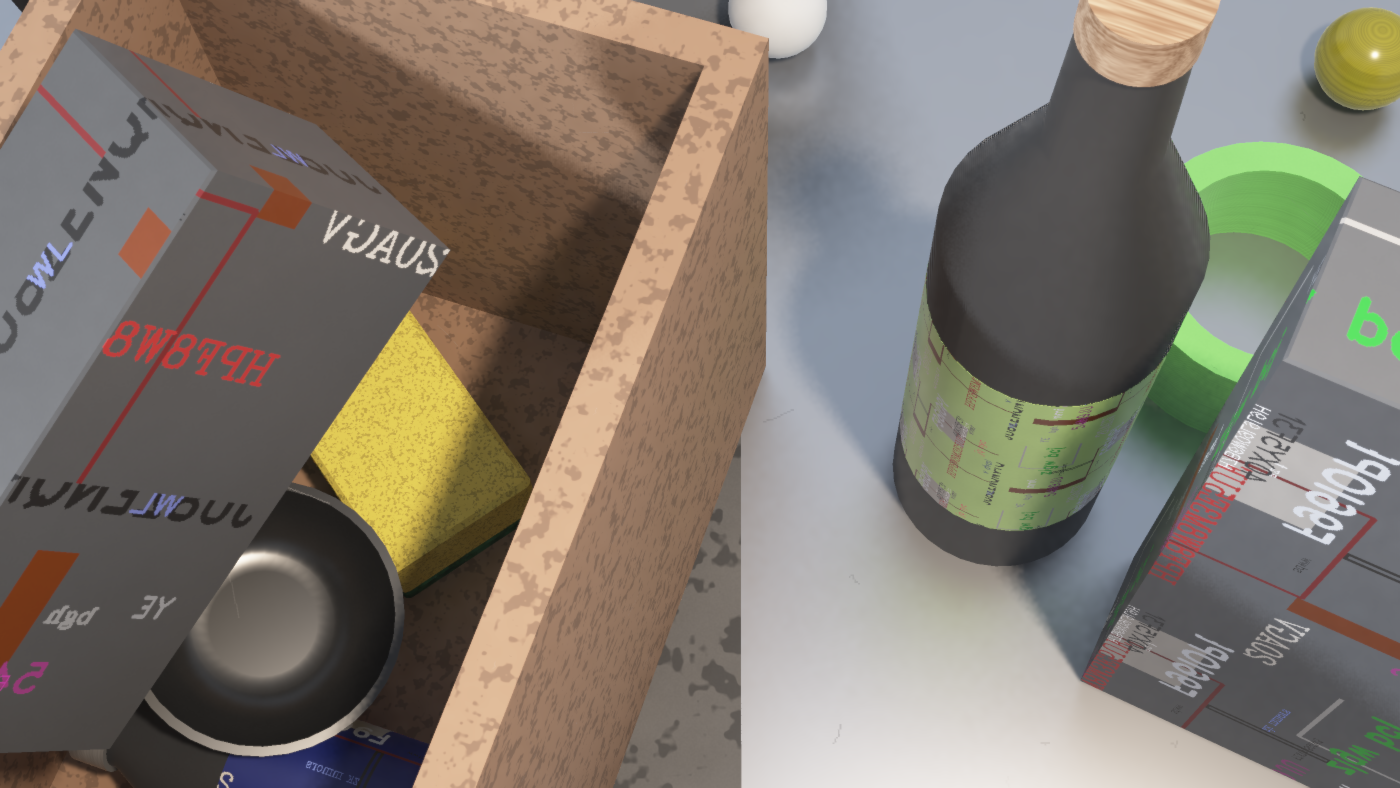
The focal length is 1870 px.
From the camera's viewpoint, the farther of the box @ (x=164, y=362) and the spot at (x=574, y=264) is the spot at (x=574, y=264).
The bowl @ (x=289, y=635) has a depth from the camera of 618 millimetres.
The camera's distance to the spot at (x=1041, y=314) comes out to 500 millimetres.
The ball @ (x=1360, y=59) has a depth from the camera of 717 millimetres.
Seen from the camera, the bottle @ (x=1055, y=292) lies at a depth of 493 millimetres.
